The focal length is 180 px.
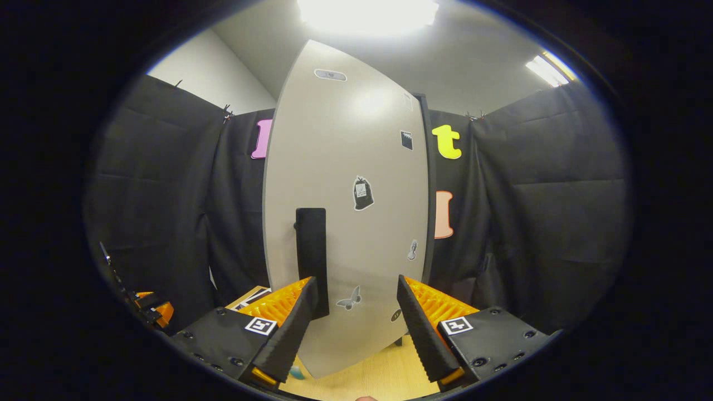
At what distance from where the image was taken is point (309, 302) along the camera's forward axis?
121mm

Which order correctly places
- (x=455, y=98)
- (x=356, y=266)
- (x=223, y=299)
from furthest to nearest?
(x=455, y=98) > (x=223, y=299) > (x=356, y=266)

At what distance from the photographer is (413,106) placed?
1.227ft

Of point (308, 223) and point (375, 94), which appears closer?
point (308, 223)

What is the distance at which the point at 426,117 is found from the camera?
1.315ft

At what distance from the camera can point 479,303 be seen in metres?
0.745

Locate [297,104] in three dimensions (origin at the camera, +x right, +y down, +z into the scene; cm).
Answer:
(-6.6, -12.4, 15.9)

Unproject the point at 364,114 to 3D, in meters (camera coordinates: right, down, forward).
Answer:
(0.010, -0.155, 0.240)

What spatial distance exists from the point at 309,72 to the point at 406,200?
0.951 ft

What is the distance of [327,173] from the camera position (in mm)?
194

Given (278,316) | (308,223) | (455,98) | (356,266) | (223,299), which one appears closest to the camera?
(278,316)

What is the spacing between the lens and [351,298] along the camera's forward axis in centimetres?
21.9

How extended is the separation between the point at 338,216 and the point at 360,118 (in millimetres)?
164

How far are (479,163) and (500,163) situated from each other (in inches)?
7.45

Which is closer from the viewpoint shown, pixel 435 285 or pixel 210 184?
pixel 210 184

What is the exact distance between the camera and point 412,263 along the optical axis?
0.349m

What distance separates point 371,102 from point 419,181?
21.0 centimetres

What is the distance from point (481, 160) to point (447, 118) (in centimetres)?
41.0

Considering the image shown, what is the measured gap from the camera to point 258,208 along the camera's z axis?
0.766 m

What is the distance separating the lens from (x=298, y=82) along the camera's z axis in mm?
155

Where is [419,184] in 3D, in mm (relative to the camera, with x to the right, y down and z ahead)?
(131, -48, 363)

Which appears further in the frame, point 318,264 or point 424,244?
point 424,244

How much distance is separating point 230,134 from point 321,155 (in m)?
0.990
